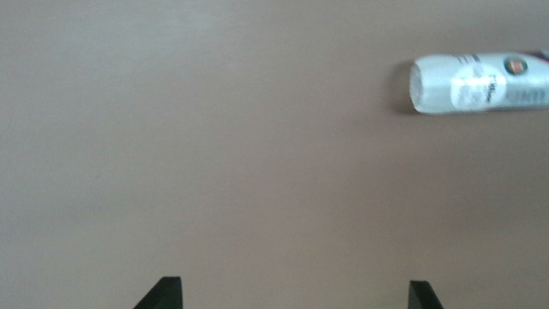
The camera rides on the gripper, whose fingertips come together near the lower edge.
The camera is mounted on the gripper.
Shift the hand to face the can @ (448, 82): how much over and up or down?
168 millimetres to the right and 125 millimetres up

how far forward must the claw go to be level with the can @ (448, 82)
about 323 millimetres

